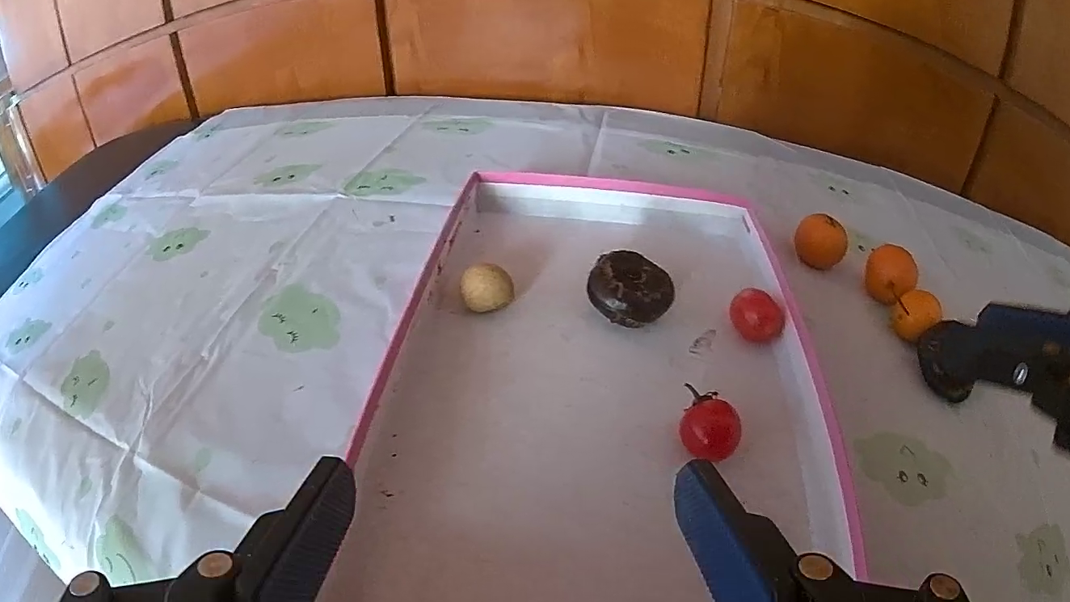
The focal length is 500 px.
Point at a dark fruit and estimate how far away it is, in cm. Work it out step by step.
Position in the image: (631, 288)
Edges: (593, 266), (663, 313)
Size in pixels = sqrt((663 - 593)^2 + (313 - 266)^2) = 84 px
Physical size: about 4.3 cm
Depth = focal length * physical size / size in pixels = 500 * 4.3 / 84 = 25.6 cm
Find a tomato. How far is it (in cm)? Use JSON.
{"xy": [756, 314], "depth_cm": 23.4}
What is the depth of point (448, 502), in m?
0.188
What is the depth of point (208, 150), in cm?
49.4
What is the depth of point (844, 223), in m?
0.353
